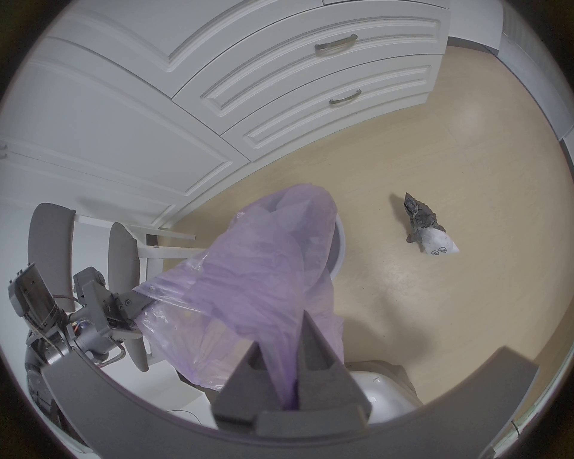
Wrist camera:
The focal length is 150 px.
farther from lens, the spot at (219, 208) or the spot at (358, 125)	The spot at (219, 208)
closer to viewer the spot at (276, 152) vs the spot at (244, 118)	The spot at (244, 118)
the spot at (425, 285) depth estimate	37.4 centimeters
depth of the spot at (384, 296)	42.4 centimeters
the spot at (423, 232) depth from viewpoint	35.4 centimeters
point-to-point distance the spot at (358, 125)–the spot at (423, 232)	45.9 centimeters
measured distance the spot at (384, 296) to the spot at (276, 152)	64.7 centimeters
